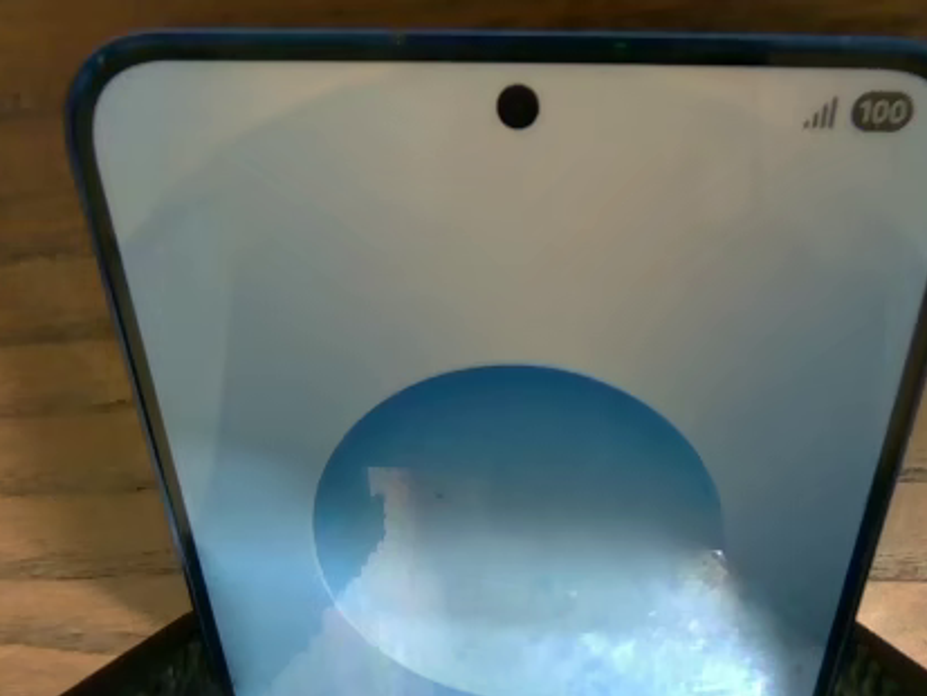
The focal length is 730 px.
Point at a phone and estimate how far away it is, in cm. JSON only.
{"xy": [530, 270], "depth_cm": 6.5}
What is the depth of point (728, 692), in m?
0.088
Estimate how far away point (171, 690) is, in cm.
8.0
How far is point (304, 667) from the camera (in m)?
0.088
